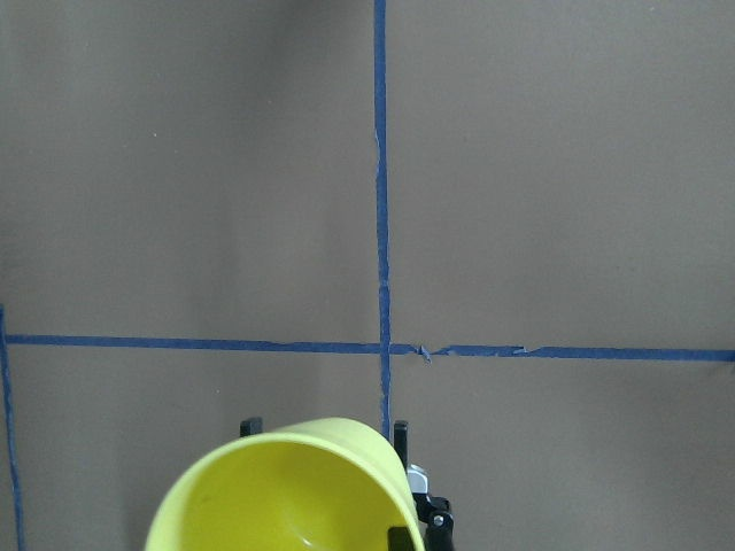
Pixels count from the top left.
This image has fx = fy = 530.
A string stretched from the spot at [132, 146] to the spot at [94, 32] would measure 11 centimeters.
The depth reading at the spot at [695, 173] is 44 centimeters.
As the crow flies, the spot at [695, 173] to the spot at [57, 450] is 66 centimeters.
